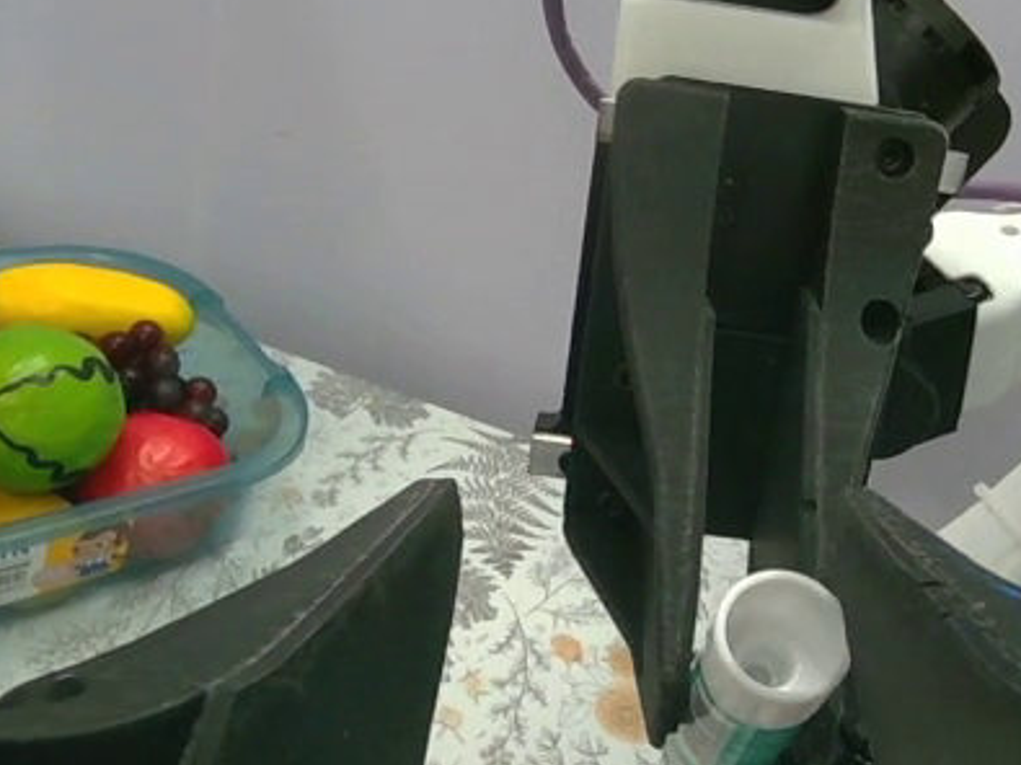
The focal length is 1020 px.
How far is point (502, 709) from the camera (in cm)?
56.3
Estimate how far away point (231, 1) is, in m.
0.699
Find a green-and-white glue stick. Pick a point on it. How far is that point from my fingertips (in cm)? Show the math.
Where the fingertips would meet: pixel (645, 504), depth ≈ 14.9 cm
Green-and-white glue stick: pixel (766, 688), depth ≈ 14.6 cm
Forward = object depth - fingertip depth = 14.6 - 14.9 = -0.3 cm
Right of the fingertips ≈ 1.8 cm
Down from the fingertips ≈ 2.6 cm
Distance = sqrt(forward^2 + right^2 + down^2) = sqrt((-0.3)^2 + 1.8^2 + 2.6^2) = 3.2 cm
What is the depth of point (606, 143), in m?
0.203
